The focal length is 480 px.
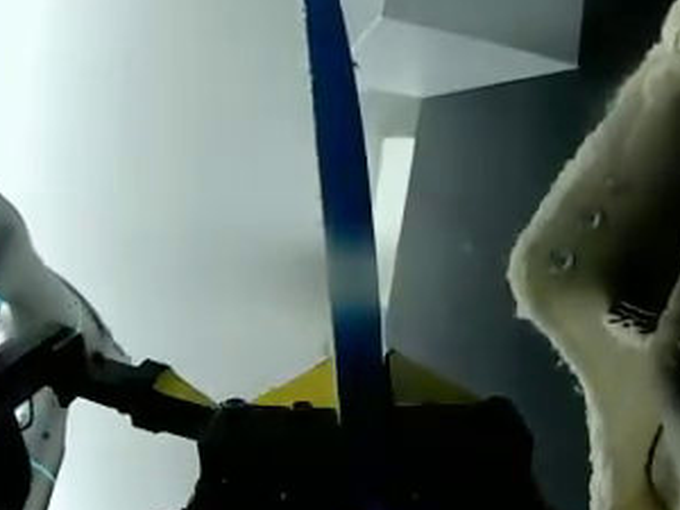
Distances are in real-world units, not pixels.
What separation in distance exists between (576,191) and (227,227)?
1.448 meters

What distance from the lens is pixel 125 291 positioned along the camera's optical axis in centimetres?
152.8

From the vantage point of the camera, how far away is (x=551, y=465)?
27.0cm

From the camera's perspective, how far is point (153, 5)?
130.5cm

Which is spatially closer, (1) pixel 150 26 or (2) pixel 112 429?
(1) pixel 150 26

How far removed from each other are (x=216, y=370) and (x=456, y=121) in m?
1.403

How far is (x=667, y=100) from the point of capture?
11.1 cm

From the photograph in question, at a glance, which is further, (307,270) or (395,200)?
(307,270)

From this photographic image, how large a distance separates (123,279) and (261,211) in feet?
1.773

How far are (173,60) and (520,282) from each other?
1476mm

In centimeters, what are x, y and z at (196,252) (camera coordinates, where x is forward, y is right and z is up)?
(153.2, -47.4, 0.0)

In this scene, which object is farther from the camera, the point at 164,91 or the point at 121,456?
the point at 121,456

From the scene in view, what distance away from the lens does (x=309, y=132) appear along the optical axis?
4.834ft

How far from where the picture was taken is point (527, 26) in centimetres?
26.5

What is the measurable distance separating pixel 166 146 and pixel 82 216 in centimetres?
38.9

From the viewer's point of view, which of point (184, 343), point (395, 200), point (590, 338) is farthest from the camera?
point (184, 343)

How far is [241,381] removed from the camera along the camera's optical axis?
1675 millimetres

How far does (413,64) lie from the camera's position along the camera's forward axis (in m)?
0.390

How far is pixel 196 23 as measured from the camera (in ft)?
4.392

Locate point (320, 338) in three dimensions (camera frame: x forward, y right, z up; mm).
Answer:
(1669, -69, -296)

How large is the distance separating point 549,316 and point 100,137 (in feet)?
5.105

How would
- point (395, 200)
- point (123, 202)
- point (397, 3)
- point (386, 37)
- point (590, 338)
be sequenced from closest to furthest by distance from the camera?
point (590, 338) → point (397, 3) → point (386, 37) → point (395, 200) → point (123, 202)

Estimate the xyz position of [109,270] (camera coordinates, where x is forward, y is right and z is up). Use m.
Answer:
(1.506, -0.785, -0.074)
